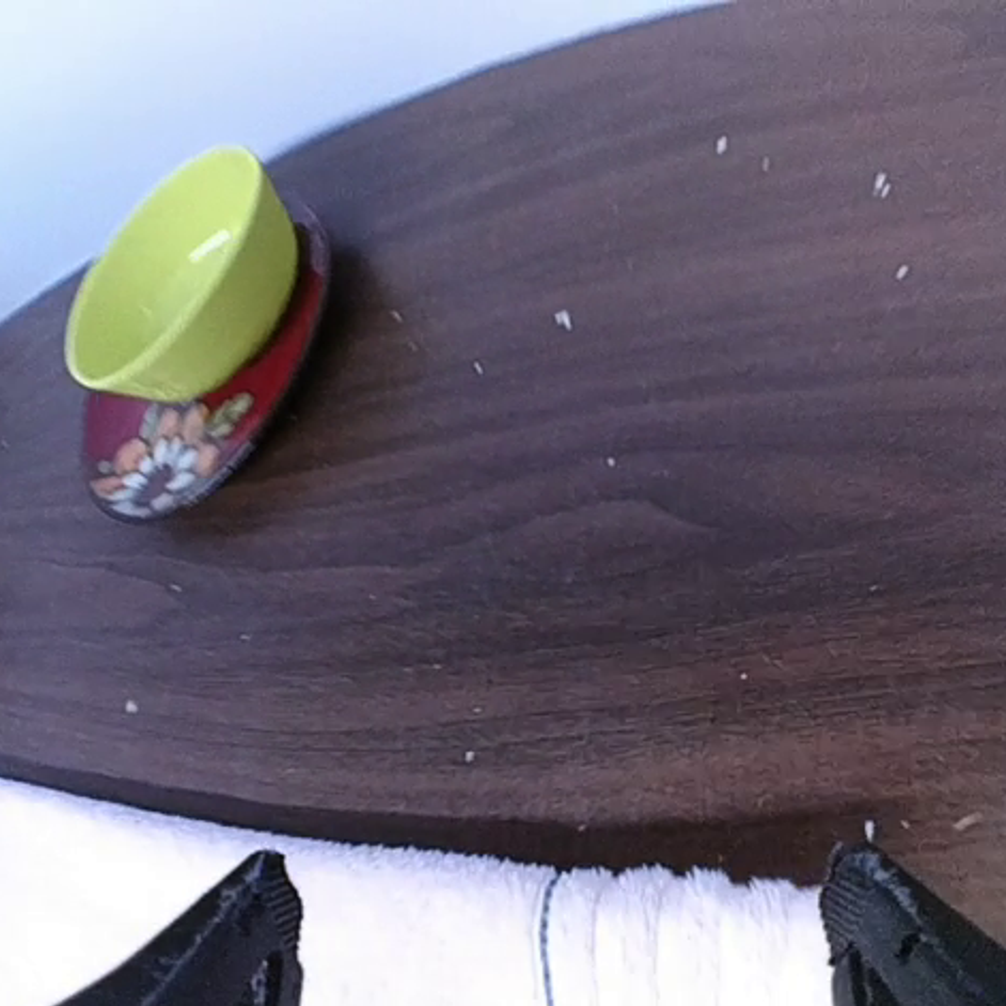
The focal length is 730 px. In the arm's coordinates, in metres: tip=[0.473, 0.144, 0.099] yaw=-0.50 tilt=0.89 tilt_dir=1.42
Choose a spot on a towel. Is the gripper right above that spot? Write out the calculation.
Towel: at (58, 885)
Going straight down, the gripper lands at: (692, 853)
Offset right in the image ≈ -0.269 m
Offset up in the image ≈ -0.041 m
Image right, in the arm's axes = (cos(yaw), sin(yaw)) = (cos(-0.50), sin(-0.50)) = (0.878, -0.479)
Image up, in the arm's axes = (-sin(yaw), cos(yaw)) = (0.479, 0.878)
Move = offset right · image right + offset up · image up = -0.269 · (0.878, -0.479) + (-0.041) · (0.479, 0.878) = (-0.256, 0.093) m
Target = tip + move = (0.473, 0.144) + (-0.256, 0.093) = (0.217, 0.237) m
Length of the move = √((-0.256)² + 0.093²) = 0.272 m
Lined up (within 0.02 m)? 0.272 ≥ 0.02, so no
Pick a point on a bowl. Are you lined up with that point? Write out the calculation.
Bowl: at (152, 304)
Going straight down, the gripper lands at: (692, 853)
Offset right in the image ≈ -0.211 m
Offset up in the image ≈ 0.213 m
Image right, in the arm's axes = (cos(yaw), sin(yaw)) = (cos(-0.50), sin(-0.50)) = (0.878, -0.479)
Image up, in the arm's axes = (-sin(yaw), cos(yaw)) = (0.479, 0.878)
Move = offset right · image right + offset up · image up = -0.211 · (0.878, -0.479) + 0.213 · (0.479, 0.878) = (-0.083, 0.288) m
Target = tip + move = (0.473, 0.144) + (-0.083, 0.288) = (0.390, 0.432) m
Length of the move = √((-0.083)² + 0.288²) = 0.300 m
Lined up (within 0.02 m)? 0.300 ≥ 0.02, so no
